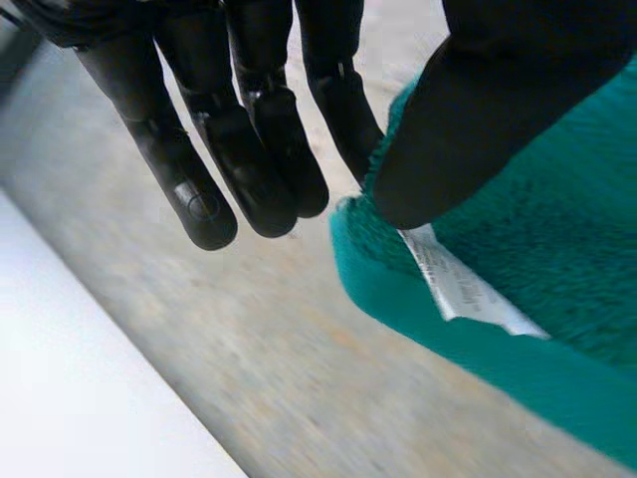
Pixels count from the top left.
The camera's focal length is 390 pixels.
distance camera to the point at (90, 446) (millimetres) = 581
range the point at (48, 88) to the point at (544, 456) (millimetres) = 1311
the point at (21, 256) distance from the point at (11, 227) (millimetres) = 114
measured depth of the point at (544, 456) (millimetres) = 395
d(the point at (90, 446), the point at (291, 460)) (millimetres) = 320
